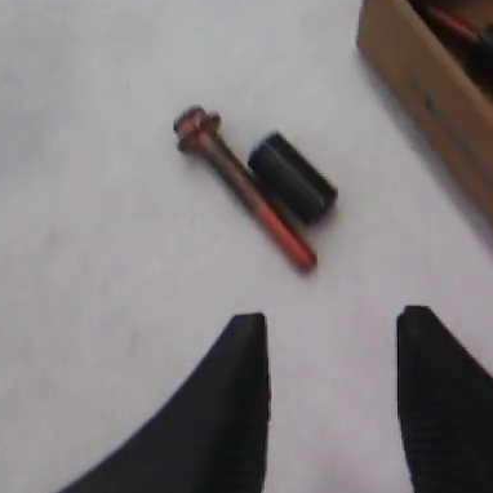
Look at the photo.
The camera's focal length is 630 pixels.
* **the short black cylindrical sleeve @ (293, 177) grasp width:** 1.7 cm
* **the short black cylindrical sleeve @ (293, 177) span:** 3.7 cm
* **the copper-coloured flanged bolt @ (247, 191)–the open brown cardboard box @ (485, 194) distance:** 8.9 cm
